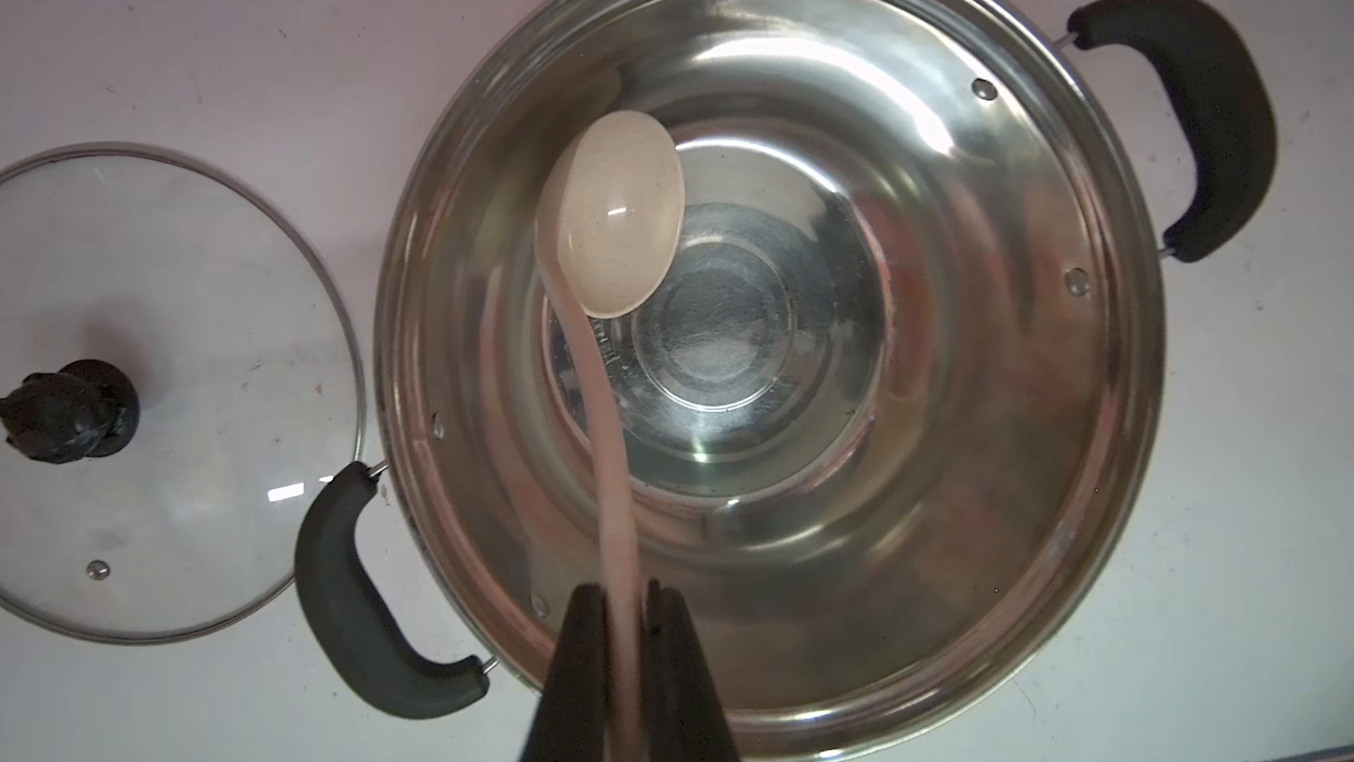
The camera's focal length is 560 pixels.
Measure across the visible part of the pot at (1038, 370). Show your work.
True size: about 26.9 cm
Edge pixels: (400, 200), (1143, 473)
Size in pixels = sqrt((1143 - 400)^2 + (473 - 200)^2) = 792 px
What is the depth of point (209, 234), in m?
0.29
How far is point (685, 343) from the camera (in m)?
0.30
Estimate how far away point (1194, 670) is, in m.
0.32
